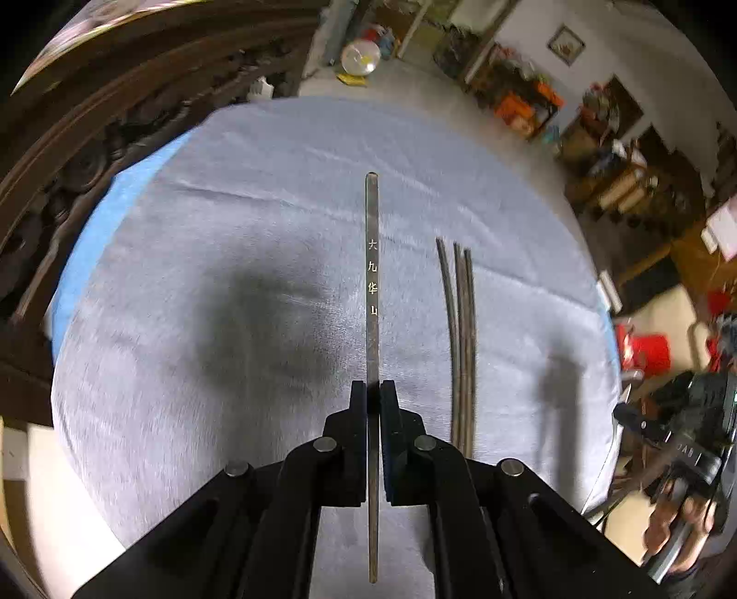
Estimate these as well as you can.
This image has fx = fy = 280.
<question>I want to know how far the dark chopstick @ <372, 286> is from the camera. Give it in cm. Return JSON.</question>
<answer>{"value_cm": 12.7}</answer>
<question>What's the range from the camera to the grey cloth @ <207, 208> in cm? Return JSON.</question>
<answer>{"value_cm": 25.4}</answer>
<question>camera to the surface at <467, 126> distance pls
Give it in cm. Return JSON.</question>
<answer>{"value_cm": 218.0}</answer>
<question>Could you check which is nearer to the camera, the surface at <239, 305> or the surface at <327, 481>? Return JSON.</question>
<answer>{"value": "surface at <327, 481>"}</answer>
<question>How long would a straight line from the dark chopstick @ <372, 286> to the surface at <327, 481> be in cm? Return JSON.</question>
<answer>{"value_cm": 8.5}</answer>
